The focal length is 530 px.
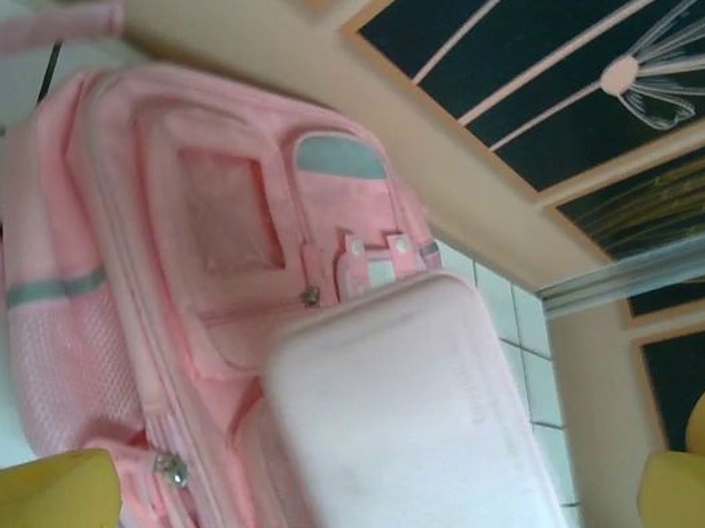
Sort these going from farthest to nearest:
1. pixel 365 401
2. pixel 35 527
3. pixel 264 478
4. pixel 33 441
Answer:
pixel 264 478 → pixel 33 441 → pixel 365 401 → pixel 35 527

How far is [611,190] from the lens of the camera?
1.999ft

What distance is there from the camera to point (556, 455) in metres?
0.675

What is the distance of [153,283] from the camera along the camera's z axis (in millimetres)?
256

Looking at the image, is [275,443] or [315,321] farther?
[275,443]

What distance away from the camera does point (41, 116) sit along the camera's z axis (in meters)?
0.257

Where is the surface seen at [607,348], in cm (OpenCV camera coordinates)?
(38.8, 12.8, 77.8)

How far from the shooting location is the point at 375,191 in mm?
440

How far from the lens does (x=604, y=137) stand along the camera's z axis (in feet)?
1.736

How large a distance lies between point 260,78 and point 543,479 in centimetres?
36.7

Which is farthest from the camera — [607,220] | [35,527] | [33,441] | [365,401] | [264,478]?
[607,220]

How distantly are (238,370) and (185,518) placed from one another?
7.3cm

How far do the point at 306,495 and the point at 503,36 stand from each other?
37.9 centimetres

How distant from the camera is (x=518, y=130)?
51.9cm

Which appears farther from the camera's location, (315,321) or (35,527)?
(315,321)

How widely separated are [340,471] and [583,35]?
395 millimetres

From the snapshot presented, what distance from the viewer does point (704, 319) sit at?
2.302 feet

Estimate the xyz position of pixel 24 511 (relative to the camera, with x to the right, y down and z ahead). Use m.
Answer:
(-0.044, 0.034, 0.071)

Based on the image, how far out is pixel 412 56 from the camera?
1.432ft

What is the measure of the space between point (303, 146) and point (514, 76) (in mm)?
206

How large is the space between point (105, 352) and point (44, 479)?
0.601 ft

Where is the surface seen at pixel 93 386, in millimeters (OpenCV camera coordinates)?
(-119, 57, 242)

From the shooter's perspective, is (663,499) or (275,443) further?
(275,443)
